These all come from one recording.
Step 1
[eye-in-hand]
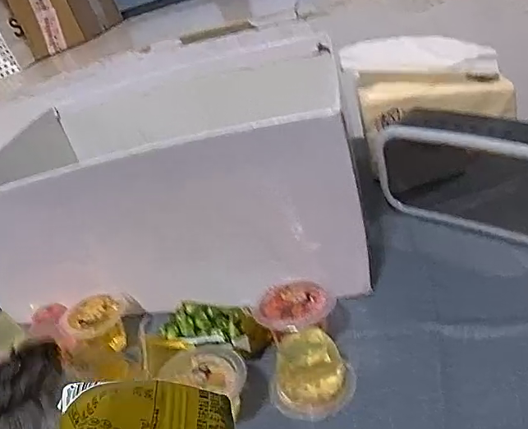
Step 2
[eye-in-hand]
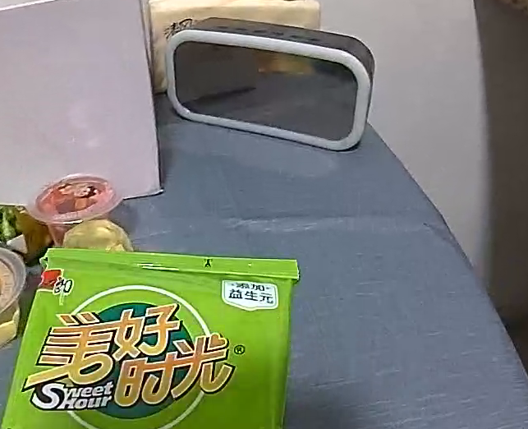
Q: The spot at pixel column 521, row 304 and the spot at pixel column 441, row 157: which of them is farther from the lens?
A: the spot at pixel column 521, row 304
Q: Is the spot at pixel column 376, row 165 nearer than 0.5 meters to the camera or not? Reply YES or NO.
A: YES
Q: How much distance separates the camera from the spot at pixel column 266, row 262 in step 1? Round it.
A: approx. 0.31 meters
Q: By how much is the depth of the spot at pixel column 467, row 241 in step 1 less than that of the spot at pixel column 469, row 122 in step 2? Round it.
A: 0.36 meters
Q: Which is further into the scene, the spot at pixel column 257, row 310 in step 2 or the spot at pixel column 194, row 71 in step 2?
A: the spot at pixel column 194, row 71 in step 2
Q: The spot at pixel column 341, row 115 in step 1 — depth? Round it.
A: approx. 0.25 meters
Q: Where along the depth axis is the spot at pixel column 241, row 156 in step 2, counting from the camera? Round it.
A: approx. 0.32 meters
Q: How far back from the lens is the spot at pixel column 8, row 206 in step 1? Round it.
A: approx. 0.30 meters
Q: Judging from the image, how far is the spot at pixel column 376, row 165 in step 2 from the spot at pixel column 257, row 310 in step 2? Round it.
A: approx. 0.22 meters
